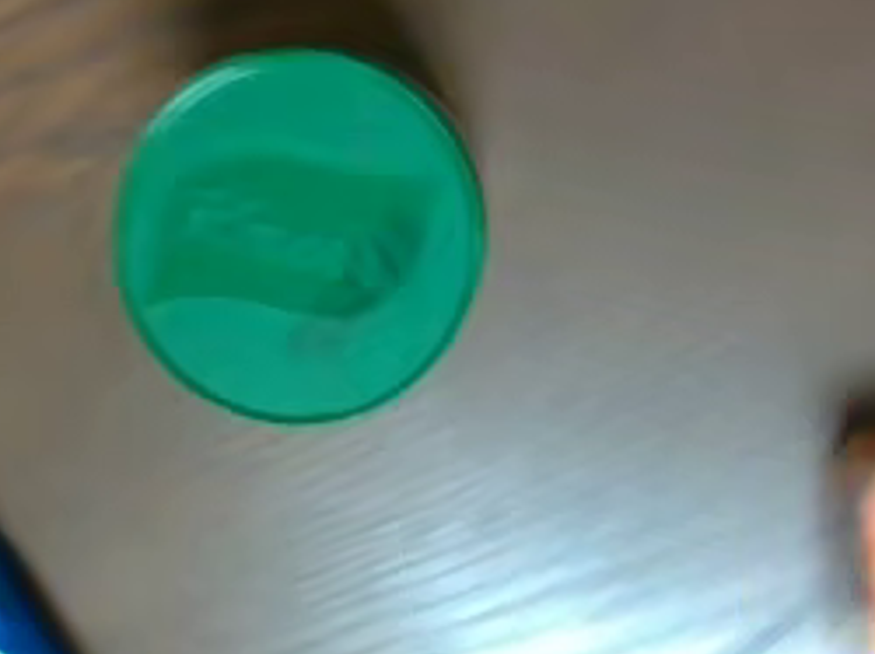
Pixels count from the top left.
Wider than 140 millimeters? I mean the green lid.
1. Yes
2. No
2. No
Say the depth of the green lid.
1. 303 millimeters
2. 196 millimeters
2. 196 millimeters
